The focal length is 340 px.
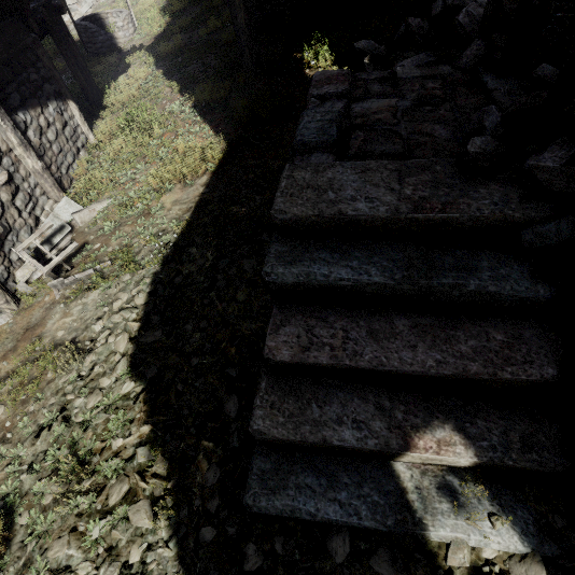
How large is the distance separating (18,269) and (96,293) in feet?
4.78

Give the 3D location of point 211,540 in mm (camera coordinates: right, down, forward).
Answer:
(-617, 2077, 2774)

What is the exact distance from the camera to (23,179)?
229 inches

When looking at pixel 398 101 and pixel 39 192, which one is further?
pixel 39 192

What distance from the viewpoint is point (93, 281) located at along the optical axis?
5.10 meters

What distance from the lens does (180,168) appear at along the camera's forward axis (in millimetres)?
6170

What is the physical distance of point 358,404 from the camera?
2815 mm

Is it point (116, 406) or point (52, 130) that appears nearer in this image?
point (116, 406)

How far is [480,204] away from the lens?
2.82 metres

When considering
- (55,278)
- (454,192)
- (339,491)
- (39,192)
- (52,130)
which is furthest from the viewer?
(52,130)

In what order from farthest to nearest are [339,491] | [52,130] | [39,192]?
[52,130], [39,192], [339,491]

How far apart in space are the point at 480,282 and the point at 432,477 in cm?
159

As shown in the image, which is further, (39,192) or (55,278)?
(39,192)

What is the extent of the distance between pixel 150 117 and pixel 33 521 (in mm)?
7415

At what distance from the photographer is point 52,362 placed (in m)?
4.30

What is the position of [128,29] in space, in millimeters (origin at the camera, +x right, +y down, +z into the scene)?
(-5759, -9358, 12836)

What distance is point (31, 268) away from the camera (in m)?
5.38

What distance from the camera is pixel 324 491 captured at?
2715mm

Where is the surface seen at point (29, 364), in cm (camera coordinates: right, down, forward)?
(-327, 99, 437)

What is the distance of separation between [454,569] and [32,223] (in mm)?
7120

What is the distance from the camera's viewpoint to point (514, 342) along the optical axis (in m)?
2.66

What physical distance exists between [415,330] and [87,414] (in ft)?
11.4

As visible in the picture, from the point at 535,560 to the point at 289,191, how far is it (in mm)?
3373
